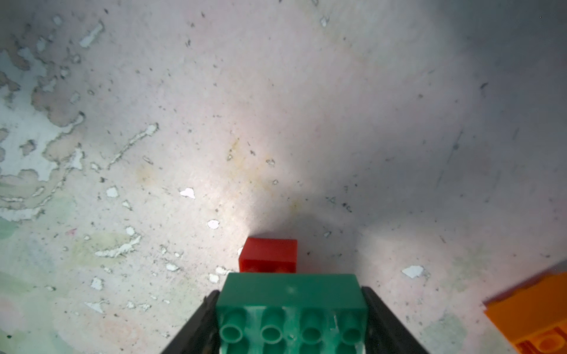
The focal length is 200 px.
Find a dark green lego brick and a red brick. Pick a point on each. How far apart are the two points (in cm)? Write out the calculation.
Dark green lego brick: at (291, 306), depth: about 7.6 cm
Red brick: at (269, 254), depth: about 11.2 cm
Difference in the image plane: about 1.3 cm
Depth difference = 11.2 - 7.6 = 3.6 cm
Distance = sqrt(difference in the image plane^2 + depth difference^2) = sqrt(1.3^2 + 3.6^2) = 3.8 cm
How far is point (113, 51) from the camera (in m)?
0.101
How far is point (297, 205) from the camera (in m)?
0.119
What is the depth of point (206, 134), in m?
0.110
